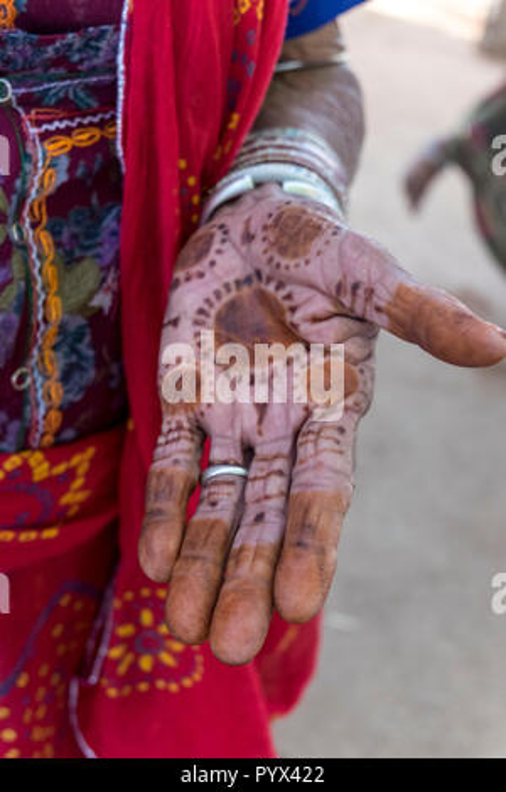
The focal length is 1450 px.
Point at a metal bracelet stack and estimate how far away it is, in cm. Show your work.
Location: (284, 169)
Edges: (215, 187), (341, 165)
Apparent span = √((341 − 215)² + (187 − 165)²) = 128 px
True span ≈ 6.3 cm
Distance = focal length × true span / apparent span = 1450 × 6.3 / 128 = 71.4 cm
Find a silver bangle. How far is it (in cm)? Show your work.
Location: (272, 176)
Edges: (211, 192), (326, 184)
Apparent span = √((326 − 211)² + (192 − 184)²) = 115 px
True span ≈ 5.5 cm
Distance = focal length × true span / apparent span = 1450 × 5.5 / 115 = 69.3 cm
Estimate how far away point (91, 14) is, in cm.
62.7
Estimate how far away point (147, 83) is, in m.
0.643
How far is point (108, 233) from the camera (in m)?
0.668
